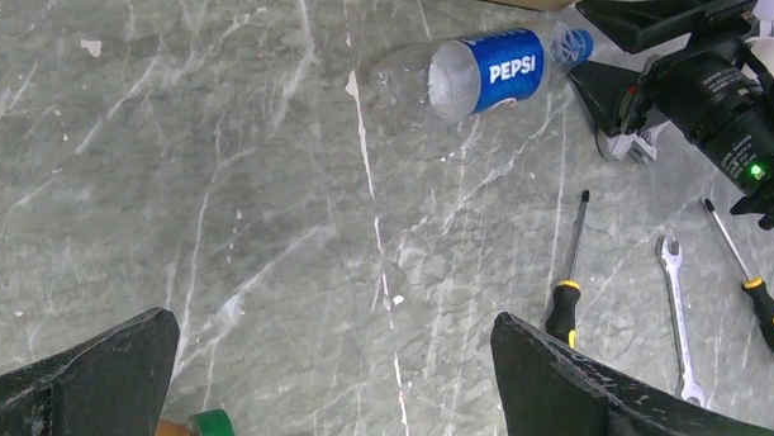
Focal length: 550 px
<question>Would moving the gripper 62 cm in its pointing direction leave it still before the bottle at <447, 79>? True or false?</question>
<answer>false</answer>
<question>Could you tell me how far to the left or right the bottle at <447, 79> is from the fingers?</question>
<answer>2.9 in right, more or less.</answer>
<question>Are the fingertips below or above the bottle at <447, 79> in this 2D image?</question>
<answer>The fingertips appear below the bottle at <447, 79> in the 2D image.</answer>
